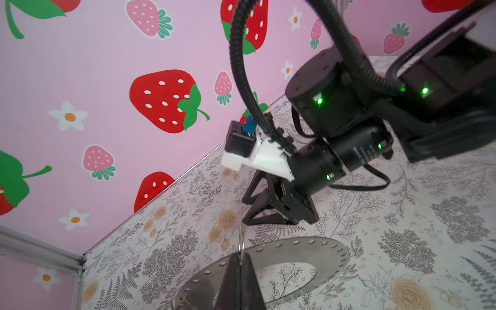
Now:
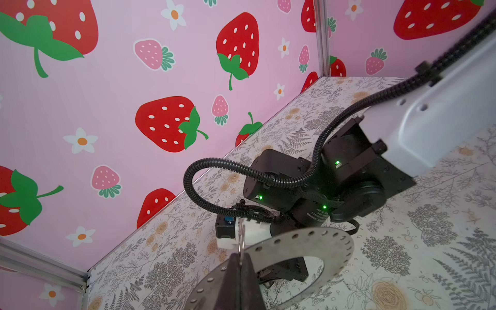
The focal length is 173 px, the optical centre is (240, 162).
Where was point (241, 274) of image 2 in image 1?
on the gripper
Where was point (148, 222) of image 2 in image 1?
[146, 206]
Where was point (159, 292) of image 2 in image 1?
[157, 280]
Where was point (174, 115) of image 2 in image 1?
[173, 91]
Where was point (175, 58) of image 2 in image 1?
[173, 24]
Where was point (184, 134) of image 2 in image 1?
[184, 114]
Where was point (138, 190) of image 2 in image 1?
[135, 173]
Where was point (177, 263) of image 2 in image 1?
[177, 250]
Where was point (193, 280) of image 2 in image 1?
[193, 269]
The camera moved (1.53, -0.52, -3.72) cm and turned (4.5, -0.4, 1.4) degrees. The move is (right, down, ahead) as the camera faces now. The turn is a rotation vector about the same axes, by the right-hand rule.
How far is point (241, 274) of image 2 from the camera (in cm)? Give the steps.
In image 1: it moves with the camera, so can't triangulate
Depth: about 7.6 cm
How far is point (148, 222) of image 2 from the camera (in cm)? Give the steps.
In image 1: (146, 206)
Lens distortion: small
Corrected for the turn = (146, 206) rotated by (-4.5, 0.4, -1.4) degrees = (147, 223)
Shift in x = 147 - 148 = -1 px, too small to triangulate
Depth: about 57.2 cm
